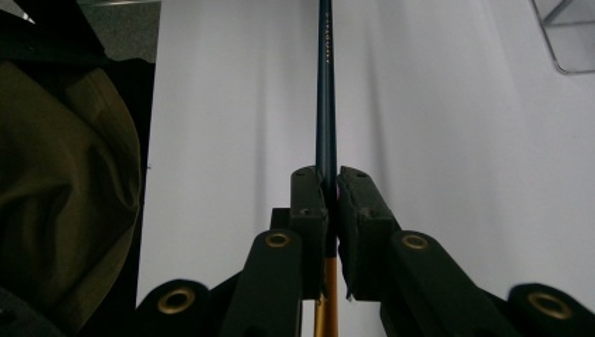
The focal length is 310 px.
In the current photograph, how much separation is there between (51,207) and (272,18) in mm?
265

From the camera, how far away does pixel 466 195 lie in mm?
199

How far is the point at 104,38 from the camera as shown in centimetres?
101.0

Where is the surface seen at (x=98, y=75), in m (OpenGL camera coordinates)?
(-0.230, 0.108, -0.350)

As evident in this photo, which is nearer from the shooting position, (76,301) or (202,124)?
(202,124)

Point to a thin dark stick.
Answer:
[326, 91]

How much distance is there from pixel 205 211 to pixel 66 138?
7.97 inches

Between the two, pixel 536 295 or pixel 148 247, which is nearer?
pixel 536 295

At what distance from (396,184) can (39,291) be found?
31.6 centimetres

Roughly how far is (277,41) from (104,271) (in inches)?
10.66

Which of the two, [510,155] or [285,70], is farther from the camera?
[285,70]

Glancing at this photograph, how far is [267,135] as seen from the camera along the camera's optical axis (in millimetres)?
224

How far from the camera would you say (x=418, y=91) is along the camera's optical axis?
22.6 cm

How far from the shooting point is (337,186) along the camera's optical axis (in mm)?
99

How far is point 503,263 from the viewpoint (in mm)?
185

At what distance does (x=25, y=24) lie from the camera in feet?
1.179

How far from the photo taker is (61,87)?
34.3cm

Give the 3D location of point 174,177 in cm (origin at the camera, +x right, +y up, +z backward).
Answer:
(-8.8, -0.6, -21.9)
